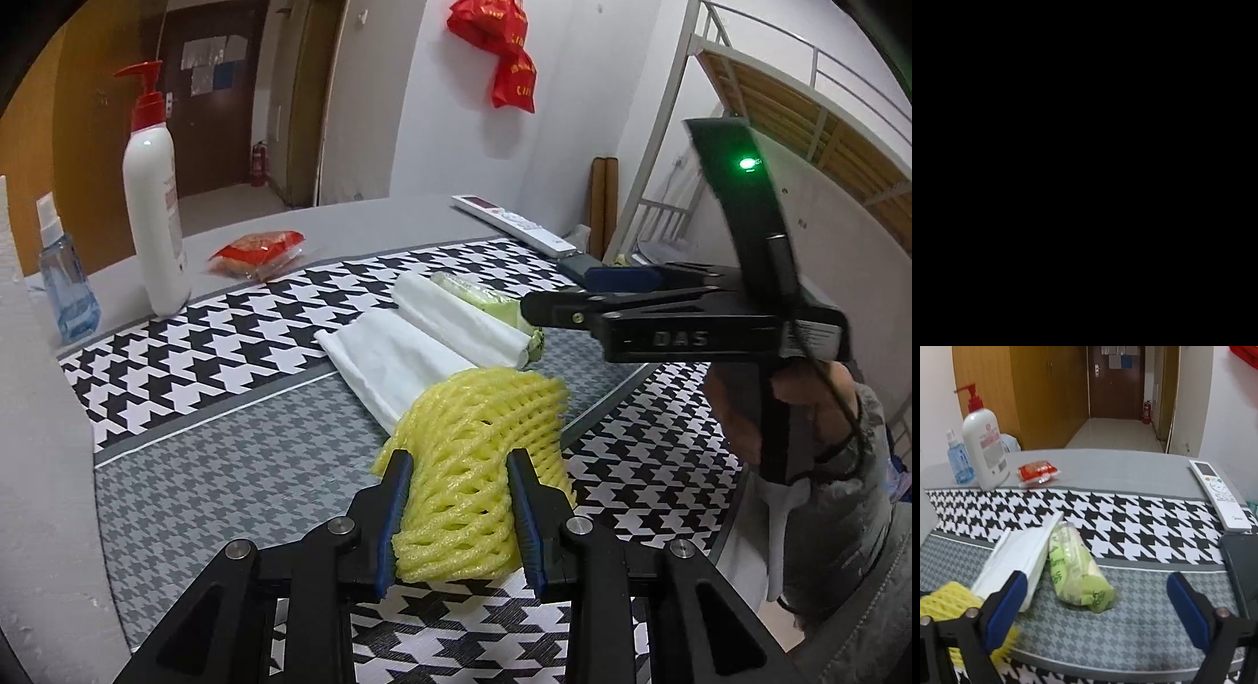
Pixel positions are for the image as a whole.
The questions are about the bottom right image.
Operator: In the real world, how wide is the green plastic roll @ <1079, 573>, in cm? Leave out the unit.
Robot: 4.3
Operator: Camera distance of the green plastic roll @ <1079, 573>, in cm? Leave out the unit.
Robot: 14.9
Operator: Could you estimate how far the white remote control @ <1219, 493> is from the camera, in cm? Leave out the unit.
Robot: 25.0
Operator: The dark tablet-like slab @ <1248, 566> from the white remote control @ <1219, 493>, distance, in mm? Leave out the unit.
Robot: 129
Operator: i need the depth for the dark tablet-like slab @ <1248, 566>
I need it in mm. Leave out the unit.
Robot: 165
